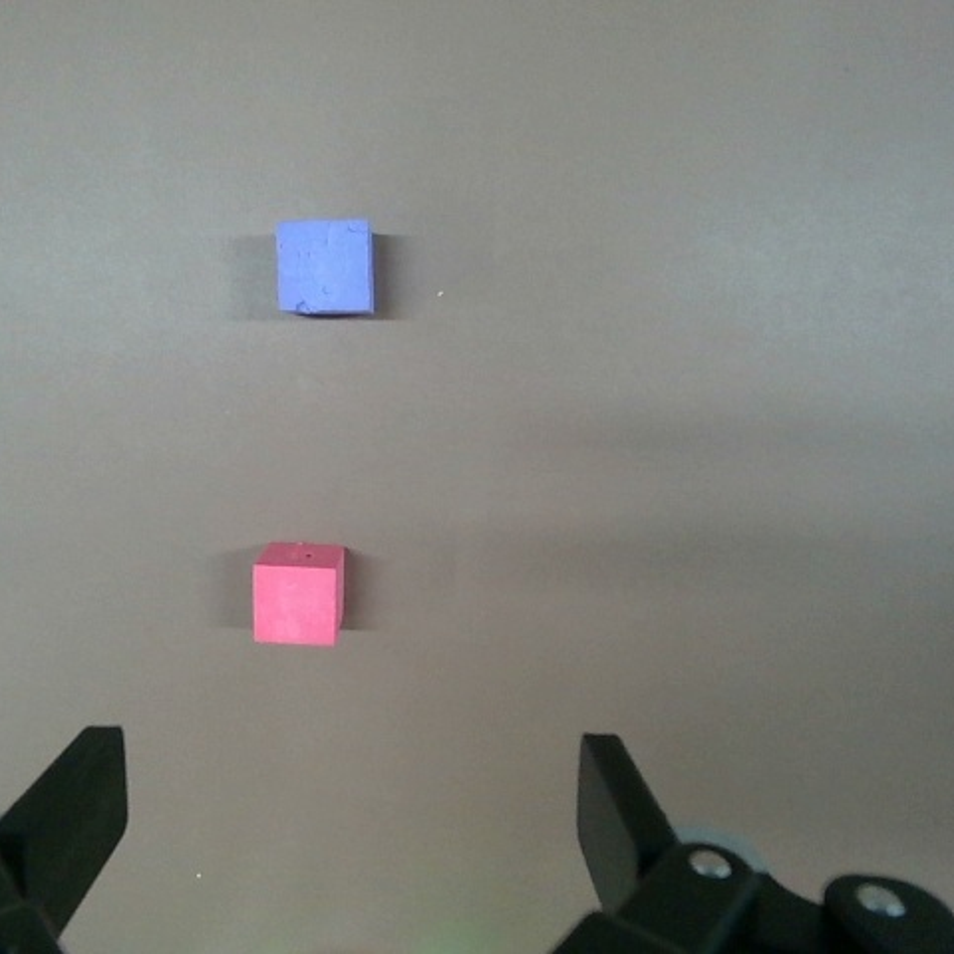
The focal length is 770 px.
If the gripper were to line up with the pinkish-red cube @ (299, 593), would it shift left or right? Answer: left
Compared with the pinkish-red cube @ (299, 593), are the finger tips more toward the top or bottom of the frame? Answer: bottom
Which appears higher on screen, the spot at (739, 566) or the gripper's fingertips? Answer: the spot at (739, 566)
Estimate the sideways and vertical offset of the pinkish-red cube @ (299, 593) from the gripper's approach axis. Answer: left 6.4 centimetres, then down 4.9 centimetres
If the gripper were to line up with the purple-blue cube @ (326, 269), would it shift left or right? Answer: left
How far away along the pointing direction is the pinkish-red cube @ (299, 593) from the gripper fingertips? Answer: roughly 38.7 centimetres
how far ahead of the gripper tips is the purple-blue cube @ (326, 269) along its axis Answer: roughly 36.4 centimetres
